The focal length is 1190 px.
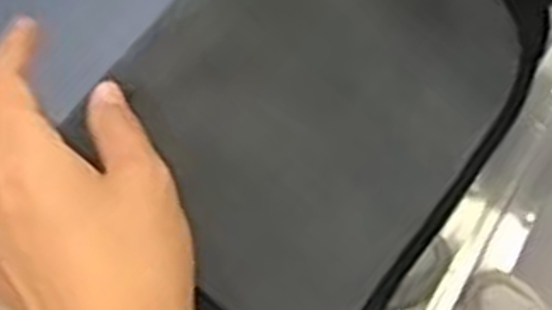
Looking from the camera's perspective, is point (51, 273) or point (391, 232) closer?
point (51, 273)

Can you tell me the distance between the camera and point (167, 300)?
39.7 centimetres

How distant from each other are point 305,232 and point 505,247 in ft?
3.229

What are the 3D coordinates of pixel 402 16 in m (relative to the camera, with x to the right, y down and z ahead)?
(0.054, -0.059, 0.505)

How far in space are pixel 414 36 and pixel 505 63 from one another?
0.159 ft

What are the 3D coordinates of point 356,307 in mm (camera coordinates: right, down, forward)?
(34, 63, 499)

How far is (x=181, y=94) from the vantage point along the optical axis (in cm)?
48.4

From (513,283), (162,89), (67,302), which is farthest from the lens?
(513,283)

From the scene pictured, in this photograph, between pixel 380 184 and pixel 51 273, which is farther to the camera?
pixel 380 184

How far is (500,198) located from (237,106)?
0.994m

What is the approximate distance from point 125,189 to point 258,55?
0.100m

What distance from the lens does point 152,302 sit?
1.291ft

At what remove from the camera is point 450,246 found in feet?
4.780

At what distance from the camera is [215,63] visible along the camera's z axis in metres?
0.485

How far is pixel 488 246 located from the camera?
1445mm

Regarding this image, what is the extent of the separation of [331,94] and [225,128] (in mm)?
46

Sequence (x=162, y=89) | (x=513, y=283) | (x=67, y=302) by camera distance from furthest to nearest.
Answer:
(x=513, y=283) > (x=162, y=89) > (x=67, y=302)

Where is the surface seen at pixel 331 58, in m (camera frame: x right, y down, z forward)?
(0.023, -0.040, 0.496)

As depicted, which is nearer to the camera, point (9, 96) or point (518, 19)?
point (9, 96)

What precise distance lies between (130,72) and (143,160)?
0.211 ft

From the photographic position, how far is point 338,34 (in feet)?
1.620

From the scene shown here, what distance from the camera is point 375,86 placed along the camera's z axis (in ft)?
1.651

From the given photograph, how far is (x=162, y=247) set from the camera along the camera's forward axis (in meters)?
0.406
